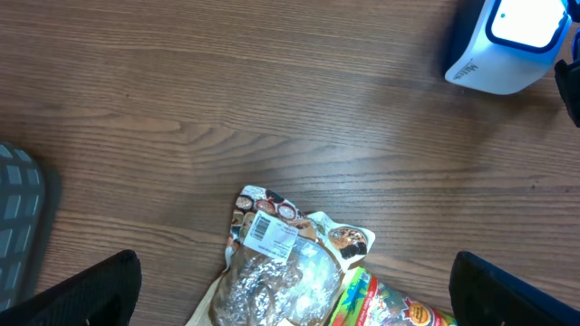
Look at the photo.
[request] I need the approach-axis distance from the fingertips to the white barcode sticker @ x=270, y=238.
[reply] 6.7 in
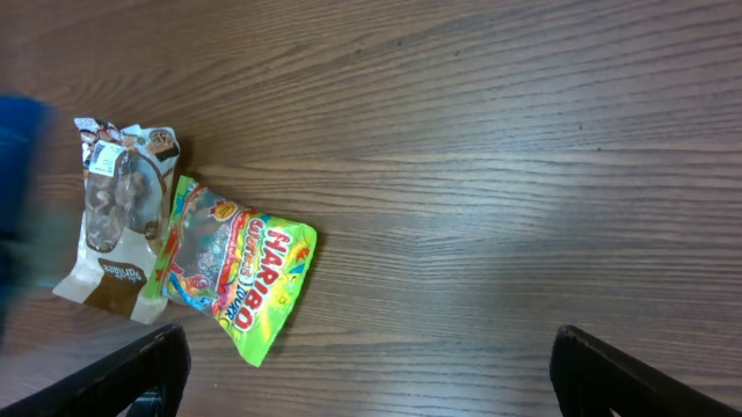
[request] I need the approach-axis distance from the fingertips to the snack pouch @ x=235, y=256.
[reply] 9.8 in
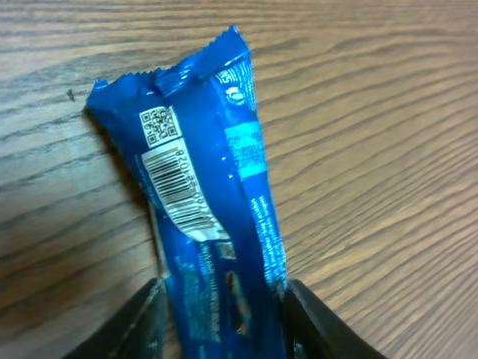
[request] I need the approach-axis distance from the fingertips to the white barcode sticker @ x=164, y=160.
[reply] 1.0 in
